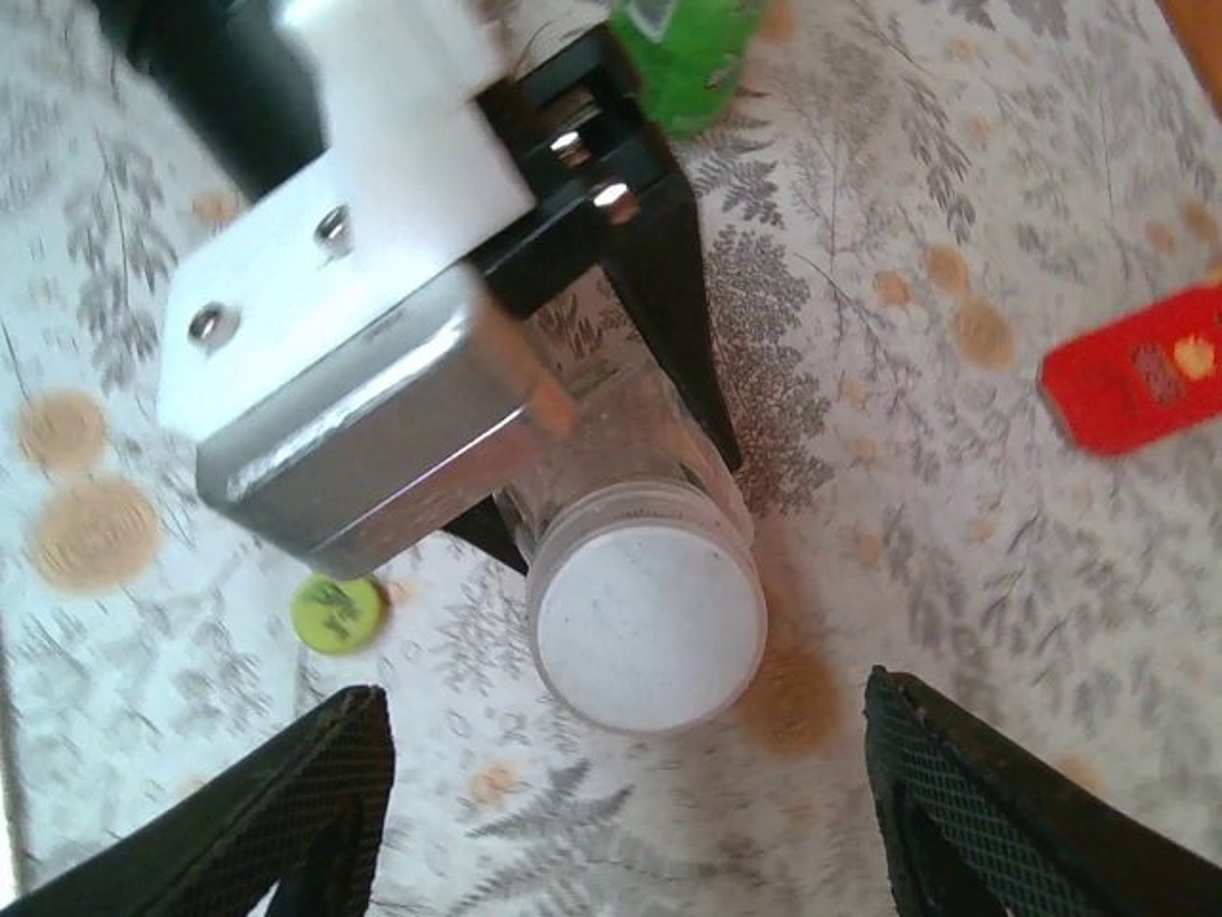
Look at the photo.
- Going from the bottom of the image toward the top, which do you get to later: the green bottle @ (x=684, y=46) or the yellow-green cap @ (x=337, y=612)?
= the green bottle
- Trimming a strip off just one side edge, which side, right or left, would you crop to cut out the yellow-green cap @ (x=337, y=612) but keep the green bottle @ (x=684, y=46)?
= left
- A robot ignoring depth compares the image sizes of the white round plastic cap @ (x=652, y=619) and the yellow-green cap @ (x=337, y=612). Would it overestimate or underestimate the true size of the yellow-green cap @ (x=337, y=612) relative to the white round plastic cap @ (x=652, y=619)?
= underestimate
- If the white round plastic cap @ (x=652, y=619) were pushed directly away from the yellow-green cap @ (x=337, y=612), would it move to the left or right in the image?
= right
